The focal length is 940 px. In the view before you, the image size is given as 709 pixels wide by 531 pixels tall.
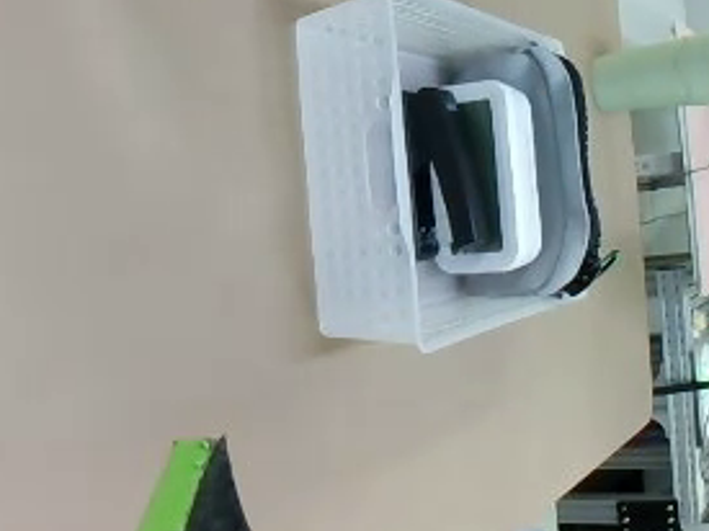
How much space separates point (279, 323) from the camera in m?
0.53

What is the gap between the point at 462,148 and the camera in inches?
25.07

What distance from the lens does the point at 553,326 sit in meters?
0.88

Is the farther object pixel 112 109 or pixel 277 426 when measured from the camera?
pixel 277 426

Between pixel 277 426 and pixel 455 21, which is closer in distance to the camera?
pixel 277 426

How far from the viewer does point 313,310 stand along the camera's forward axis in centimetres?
55.7

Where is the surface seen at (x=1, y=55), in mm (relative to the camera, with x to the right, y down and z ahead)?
(-152, -86, 373)

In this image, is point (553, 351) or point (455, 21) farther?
point (553, 351)

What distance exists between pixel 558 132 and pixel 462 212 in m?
0.10

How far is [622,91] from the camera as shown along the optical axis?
1.02 m

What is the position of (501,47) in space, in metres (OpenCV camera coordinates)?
(0.111, -0.164, 0.687)

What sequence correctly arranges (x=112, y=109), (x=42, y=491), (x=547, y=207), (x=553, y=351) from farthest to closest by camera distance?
(x=553, y=351) → (x=547, y=207) → (x=112, y=109) → (x=42, y=491)

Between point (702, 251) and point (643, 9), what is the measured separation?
587 mm

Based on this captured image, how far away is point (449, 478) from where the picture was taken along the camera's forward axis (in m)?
0.69

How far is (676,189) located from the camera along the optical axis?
2.13m

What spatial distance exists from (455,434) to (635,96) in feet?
1.69

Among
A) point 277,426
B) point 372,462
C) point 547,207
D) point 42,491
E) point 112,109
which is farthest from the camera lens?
point 547,207

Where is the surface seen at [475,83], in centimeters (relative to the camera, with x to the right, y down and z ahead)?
(8.5, -12.8, 64.7)

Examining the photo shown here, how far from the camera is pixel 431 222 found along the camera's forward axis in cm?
66.0

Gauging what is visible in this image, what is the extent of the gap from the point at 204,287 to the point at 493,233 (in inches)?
9.72

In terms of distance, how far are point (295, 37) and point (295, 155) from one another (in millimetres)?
73

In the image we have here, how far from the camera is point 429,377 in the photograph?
26.55 inches

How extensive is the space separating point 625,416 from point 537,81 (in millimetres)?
532
